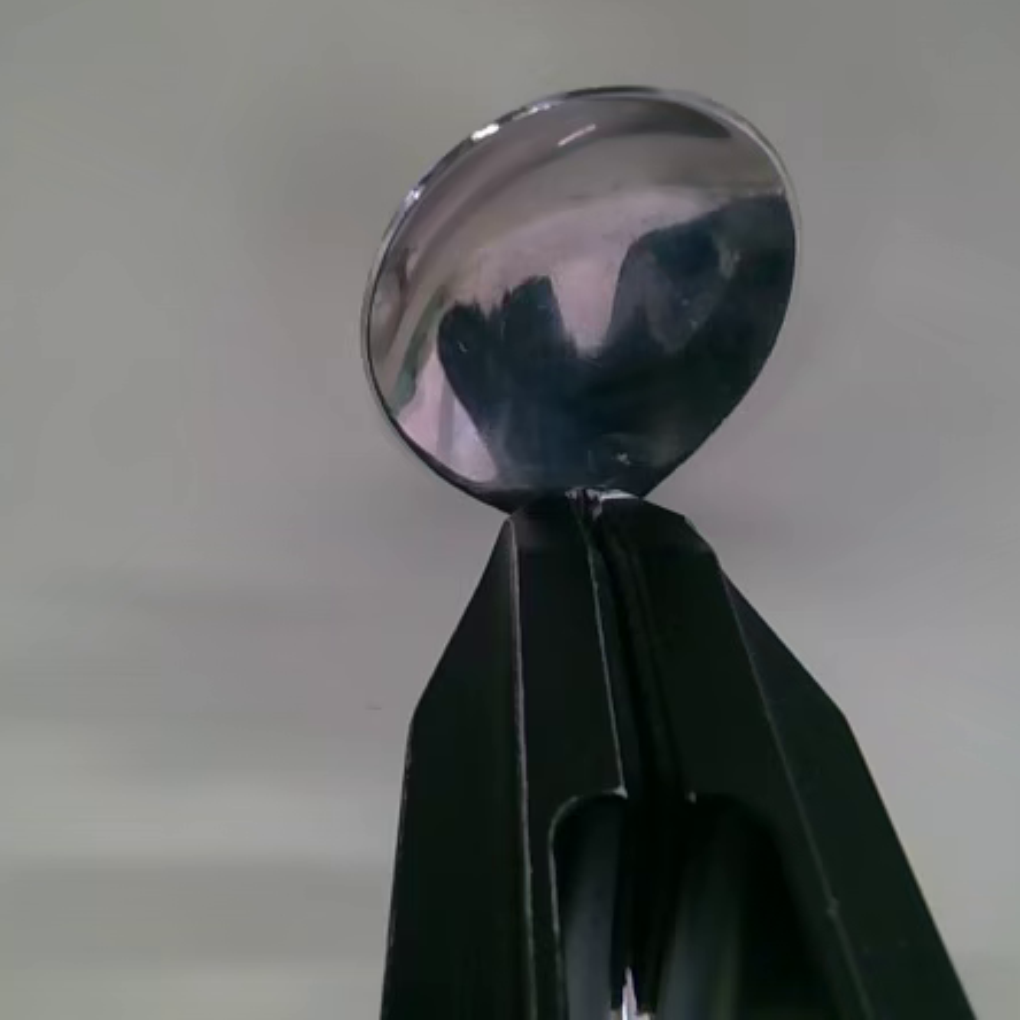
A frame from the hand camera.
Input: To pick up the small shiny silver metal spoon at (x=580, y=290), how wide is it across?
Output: ~4.7 cm.
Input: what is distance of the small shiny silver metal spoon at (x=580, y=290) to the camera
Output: ~8.9 cm.
